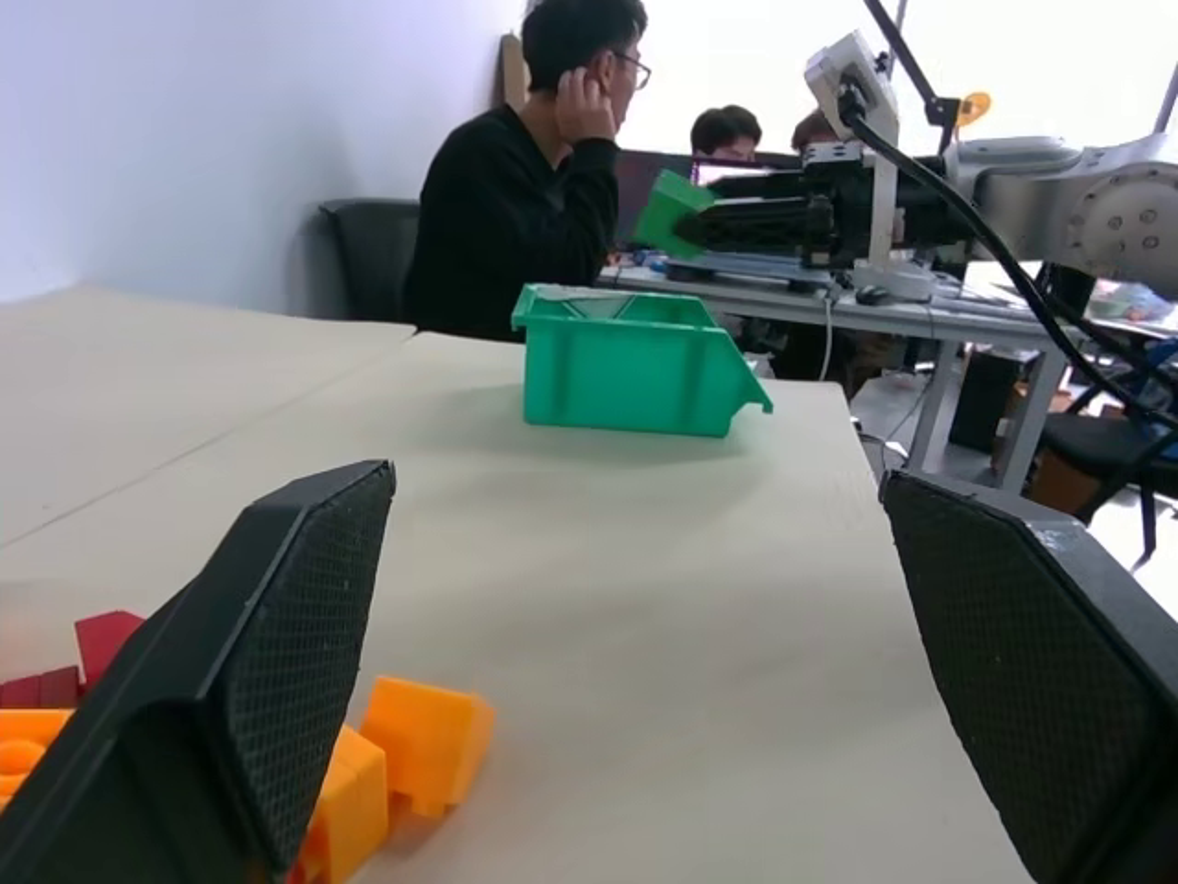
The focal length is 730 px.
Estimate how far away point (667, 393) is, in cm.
49.3
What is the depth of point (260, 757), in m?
0.062
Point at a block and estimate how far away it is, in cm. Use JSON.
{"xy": [678, 209], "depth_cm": 40.4}
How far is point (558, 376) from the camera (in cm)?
49.1
